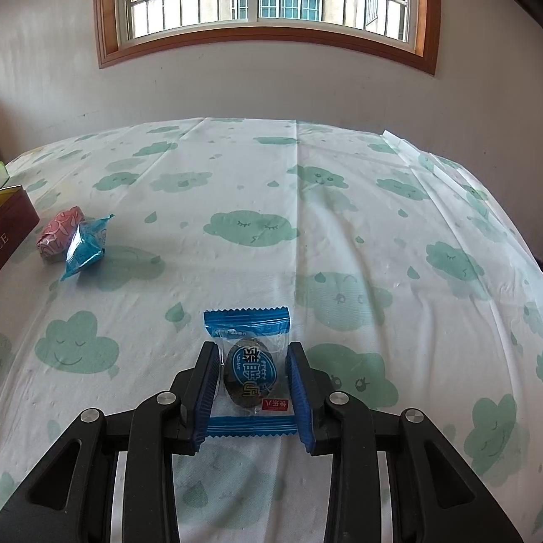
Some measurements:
- If this photo were rotated 180 degrees, would the dark round snack at pixel column 250, row 372 end up to the left or right of the blue packet at pixel column 85, row 249?
- Left
- If depth keying removed only the more distant of the dark round snack at pixel column 250, row 372 and the pink snack at pixel column 55, row 238, would the pink snack at pixel column 55, row 238 disappear from the picture?
- Yes
- Copying the photo's arrangement of the pink snack at pixel column 55, row 238 and the dark round snack at pixel column 250, row 372 onto a shelf, which side would the pink snack at pixel column 55, row 238 occupy, right or left?
- Left
- Does the dark round snack at pixel column 250, row 372 fall short of being as close to the camera as the pink snack at pixel column 55, row 238?
- No
- If y grows downward from the top of the photo, does the dark round snack at pixel column 250, row 372 have a bigger y than the pink snack at pixel column 55, row 238?
- Yes
- Compared with the pink snack at pixel column 55, row 238, does the dark round snack at pixel column 250, row 372 have more room between it and the photo's bottom edge?
- No
